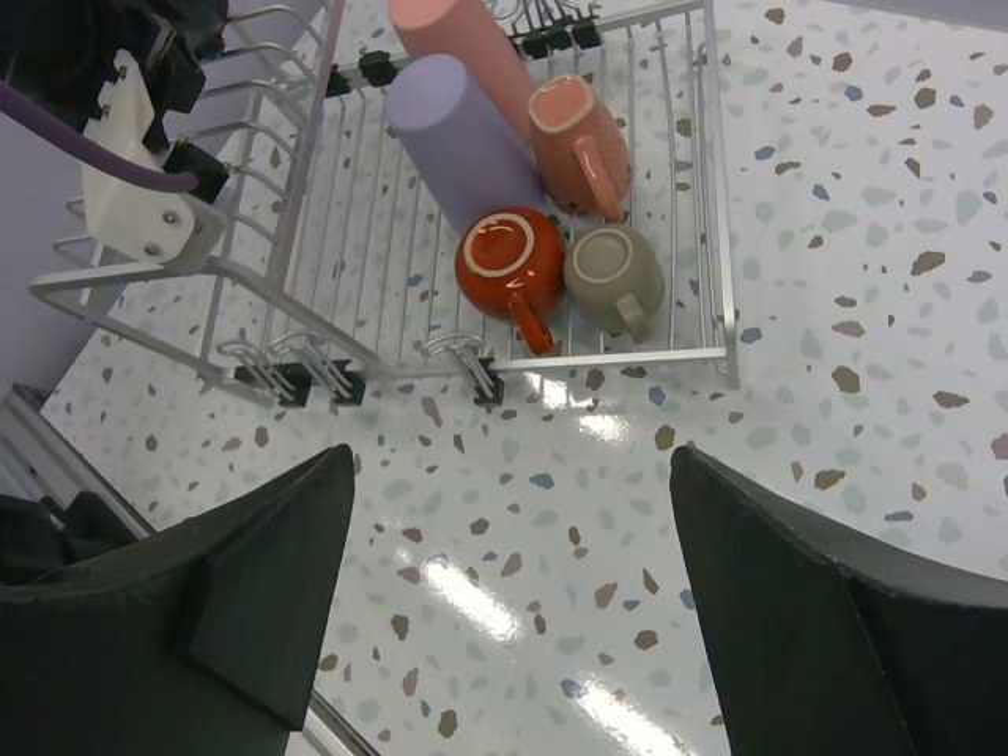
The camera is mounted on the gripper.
**Question:** Wider than 9.3 cm? I mean the pink cup seen at (583, 158). Return a boolean.
**Answer:** False

**Question:** Before I do anything, I need to know how wide the beige cup seen at (615, 276) is. Reply in plain English.
**Answer:** Something like 7.1 cm.

**Question:** Width of the lavender tumbler seen at (474, 164) greater than 4 cm? Return a boolean.
**Answer:** True

**Question:** In the actual world, the lavender tumbler seen at (474, 164) is how far from the orange-red cup seen at (509, 259)? Reply in plain English.
**Answer:** Best guess: 6.9 cm.

**Question:** Give the true size of the pink cup seen at (583, 158) along its longest axis. Reply in plain English.
**Answer:** About 9.7 cm.

**Question:** how far away is the beige cup seen at (615, 276) from the camera in this shot
Reply in plain English.
**Answer:** Maybe 39.6 cm.

**Question:** camera to the pink cup seen at (583, 158) distance pls
Reply in plain English.
**Answer:** Roughly 41.1 cm from the viewpoint.

